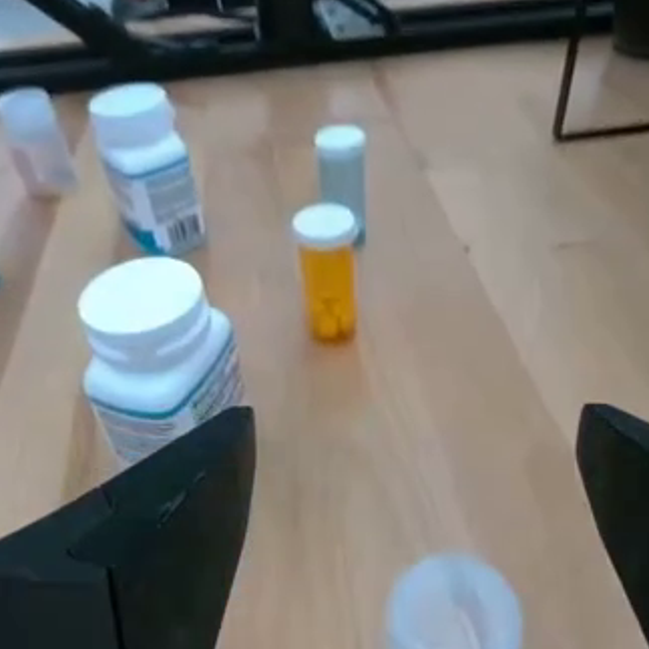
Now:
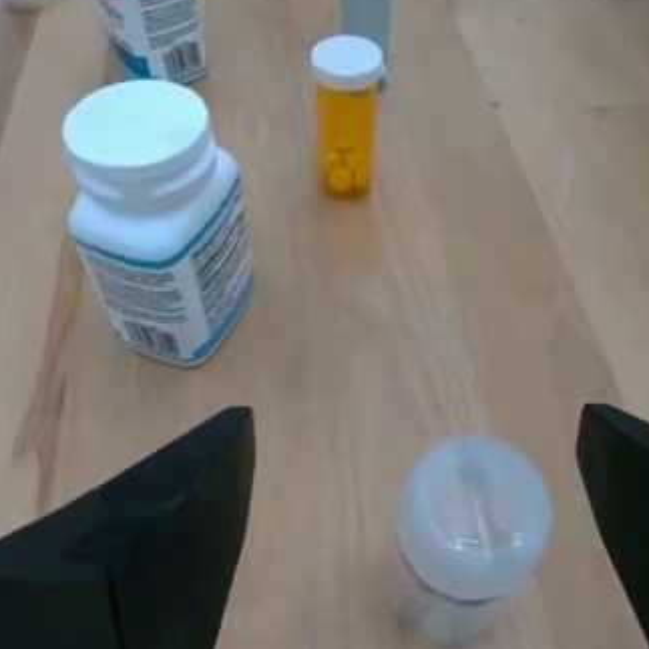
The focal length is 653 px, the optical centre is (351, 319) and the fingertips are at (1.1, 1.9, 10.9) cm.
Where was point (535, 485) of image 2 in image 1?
[509, 596]
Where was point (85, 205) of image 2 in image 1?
[97, 368]
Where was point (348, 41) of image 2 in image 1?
[325, 208]
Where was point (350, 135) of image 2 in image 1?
[333, 287]
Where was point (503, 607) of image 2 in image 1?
out of view
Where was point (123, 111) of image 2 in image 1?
[130, 286]
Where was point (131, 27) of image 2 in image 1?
[140, 208]
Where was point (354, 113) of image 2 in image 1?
[335, 268]
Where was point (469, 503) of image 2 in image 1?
[459, 621]
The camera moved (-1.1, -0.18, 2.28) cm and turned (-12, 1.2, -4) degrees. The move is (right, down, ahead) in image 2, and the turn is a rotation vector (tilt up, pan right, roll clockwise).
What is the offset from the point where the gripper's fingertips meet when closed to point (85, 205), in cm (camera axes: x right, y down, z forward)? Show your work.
Match in image 1: (97, 368)
Lens distortion: small
Without the rotation = (97, 368) rotated by (12, -1.2, 4) degrees = (81, 212)
Shift in y = 212 - 205 = 7 px, too small to triangulate
Estimated depth ≈ 18.5 cm
Right of the camera = (x - centre x) * depth / focal length = (85 - 351) * 18.5 / 653 = -7.5 cm
Down from the camera = (y - centre y) * depth / focal length = (205 - 319) * 18.5 / 653 = -3.2 cm
Offset = (right, down, depth) - fingertips = (-7.5, -3.2, 18.5) - (1.1, 1.9, 10.9) = (-8.6, -5.1, 7.6) cm
Between the fingers? no
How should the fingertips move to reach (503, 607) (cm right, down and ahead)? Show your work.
Match in image 1: out of view, so can't triangulate
Estimated depth ≈ 17.1 cm
Right of the camera = (x - centre x) * depth / focal length = (503 - 351) * 17.1 / 653 = 4.0 cm
Down from the camera = (y - centre y) * depth / focal length = (607 - 319) * 17.1 / 653 = 7.5 cm
Offset = (right, down, depth) - fingertips = (4.0, 7.5, 17.1) - (1.1, 1.9, 10.9) = (2.9, 5.6, 6.2) cm
Between the fingers? no
